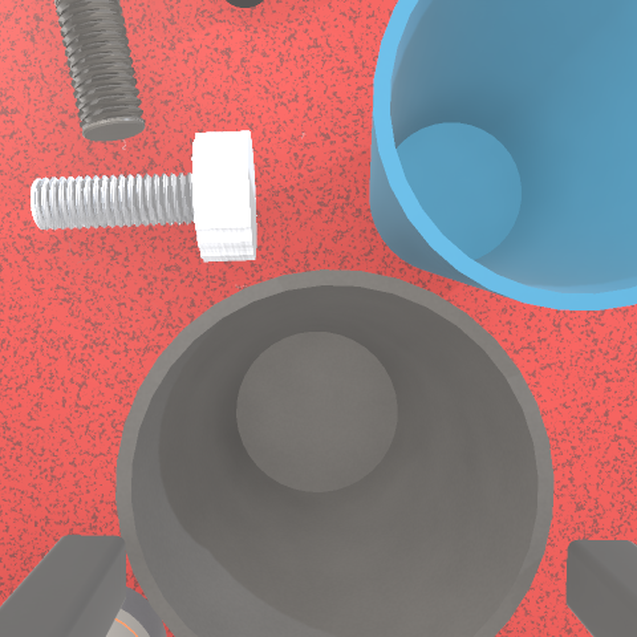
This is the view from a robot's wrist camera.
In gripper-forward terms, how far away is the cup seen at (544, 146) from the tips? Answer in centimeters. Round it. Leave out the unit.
8
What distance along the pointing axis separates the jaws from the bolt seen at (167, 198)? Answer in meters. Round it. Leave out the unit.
0.08
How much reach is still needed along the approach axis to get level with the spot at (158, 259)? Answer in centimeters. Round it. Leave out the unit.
10
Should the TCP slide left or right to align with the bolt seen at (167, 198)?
left
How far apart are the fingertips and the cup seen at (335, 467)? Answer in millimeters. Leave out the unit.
95
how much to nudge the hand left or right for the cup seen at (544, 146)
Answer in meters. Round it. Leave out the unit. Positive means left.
-0.06
